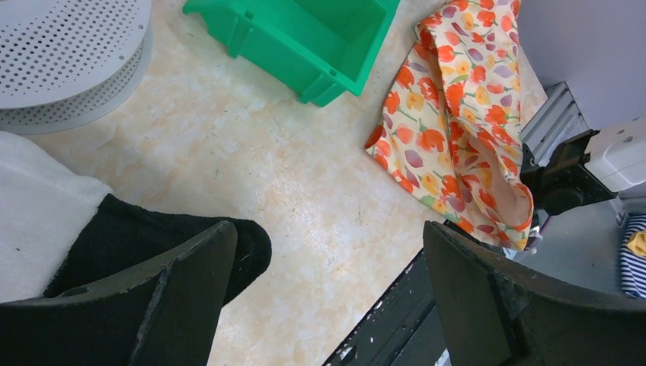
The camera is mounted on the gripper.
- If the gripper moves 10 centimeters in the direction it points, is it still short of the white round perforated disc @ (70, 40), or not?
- Yes.
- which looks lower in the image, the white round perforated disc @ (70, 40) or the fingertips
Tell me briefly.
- The fingertips are lower in the image.
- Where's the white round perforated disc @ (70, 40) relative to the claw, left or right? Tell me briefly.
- Left, that's it.
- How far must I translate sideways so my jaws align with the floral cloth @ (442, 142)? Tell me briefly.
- Looks like 15.7 centimeters right.
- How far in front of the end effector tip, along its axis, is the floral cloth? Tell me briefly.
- 25.2 centimeters along the approach axis.
